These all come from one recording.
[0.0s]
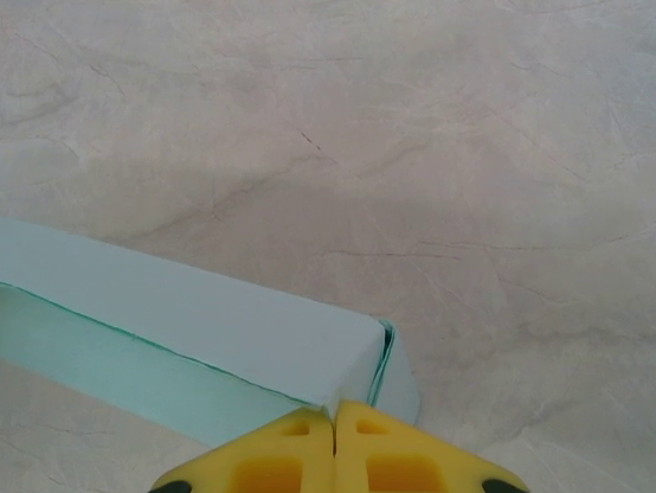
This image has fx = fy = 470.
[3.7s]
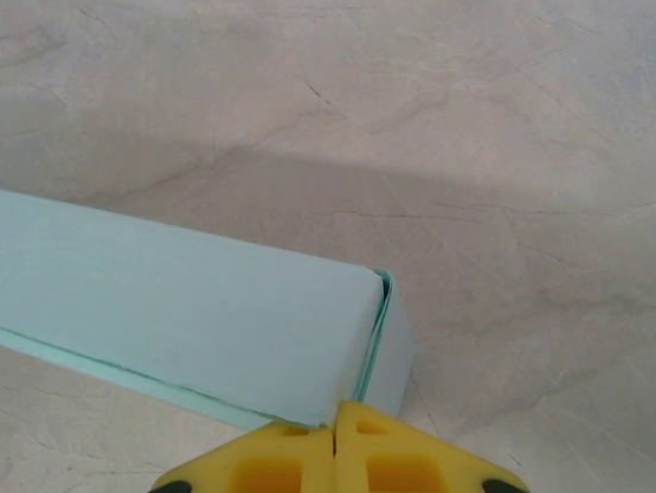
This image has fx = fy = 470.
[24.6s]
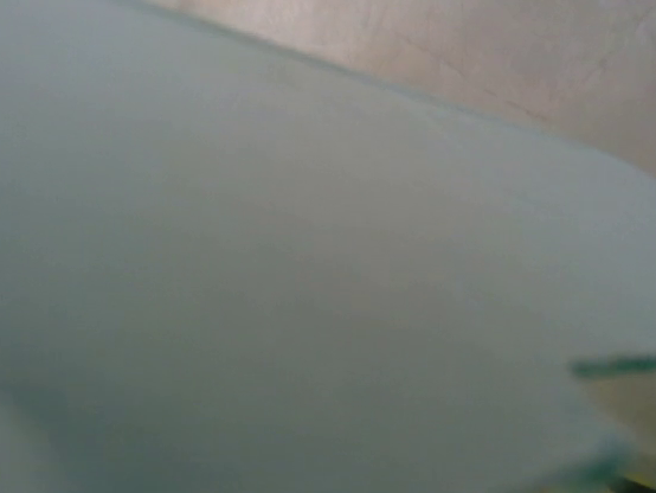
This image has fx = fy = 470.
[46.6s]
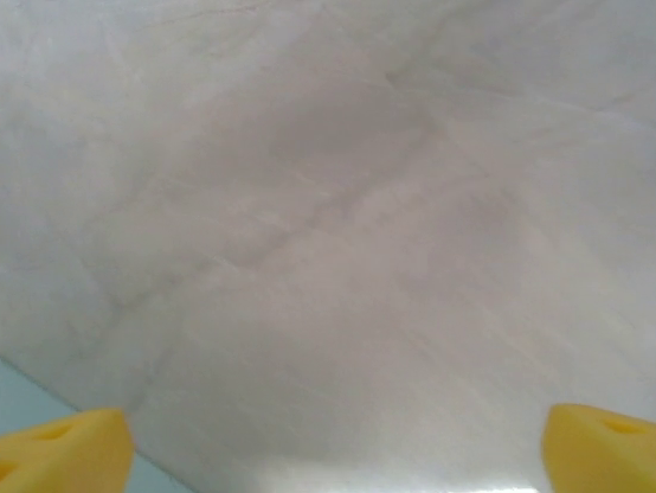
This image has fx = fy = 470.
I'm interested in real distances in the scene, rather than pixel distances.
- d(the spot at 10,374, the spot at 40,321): 3 cm.
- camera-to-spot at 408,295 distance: 17 cm.
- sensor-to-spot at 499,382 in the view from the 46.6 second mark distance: 16 cm.
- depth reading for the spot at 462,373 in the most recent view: 16 cm.
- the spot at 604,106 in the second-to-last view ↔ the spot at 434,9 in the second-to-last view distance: 6 cm.
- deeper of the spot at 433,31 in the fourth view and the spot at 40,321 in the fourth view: The spot at 40,321 in the fourth view.
